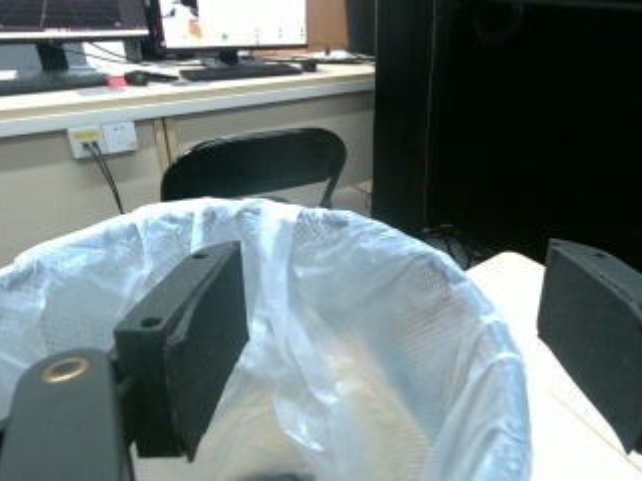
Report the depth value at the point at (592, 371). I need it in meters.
Around 0.08 m.
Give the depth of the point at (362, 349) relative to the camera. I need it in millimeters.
Around 271 mm.
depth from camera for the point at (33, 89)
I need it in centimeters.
Around 122 cm.
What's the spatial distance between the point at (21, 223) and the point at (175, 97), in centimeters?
Around 52 cm.
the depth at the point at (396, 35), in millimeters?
Around 1317 mm.
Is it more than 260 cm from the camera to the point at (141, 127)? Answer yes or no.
No.
